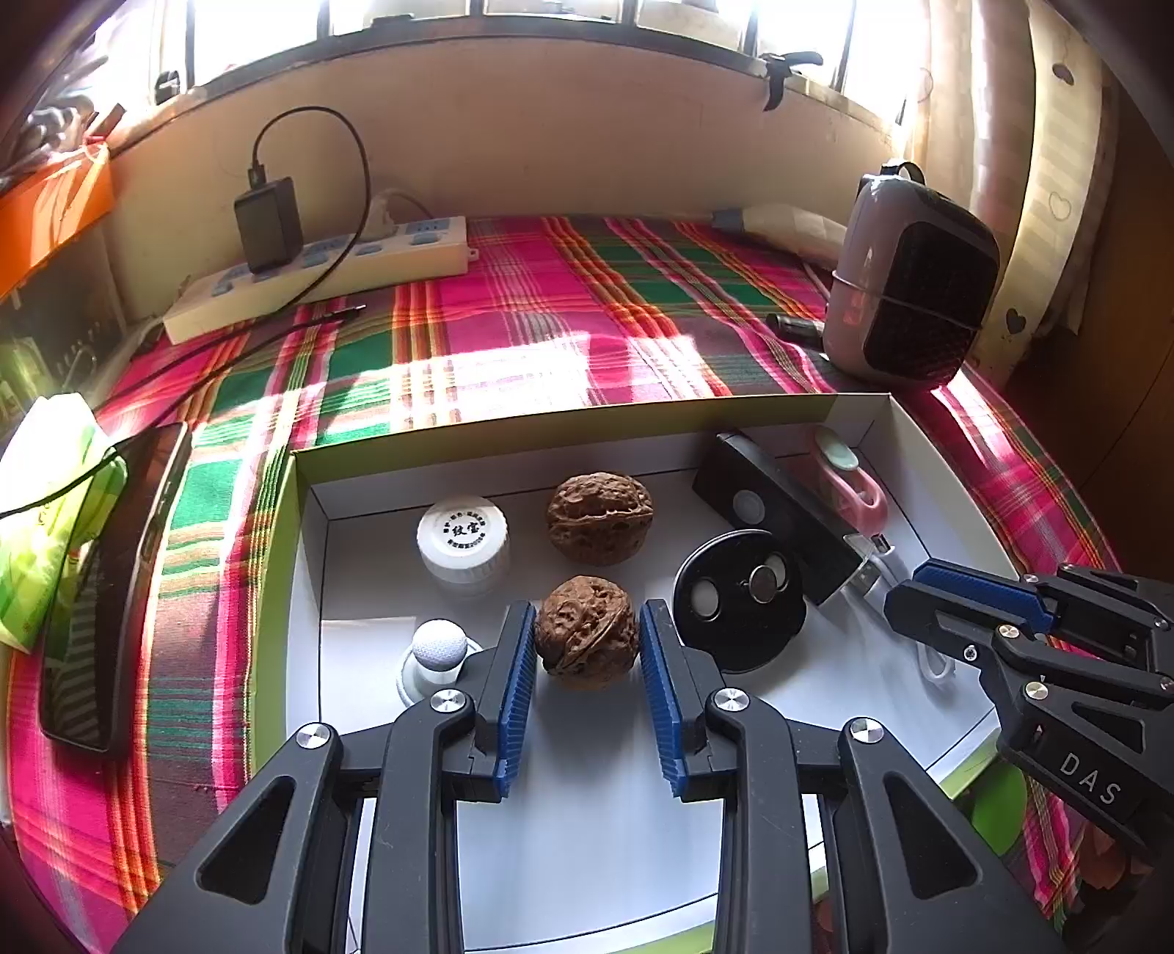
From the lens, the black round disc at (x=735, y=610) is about 12.1 cm away.
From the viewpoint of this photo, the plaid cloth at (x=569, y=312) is 25.3 cm away.
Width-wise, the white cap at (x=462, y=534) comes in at 2.6 cm.
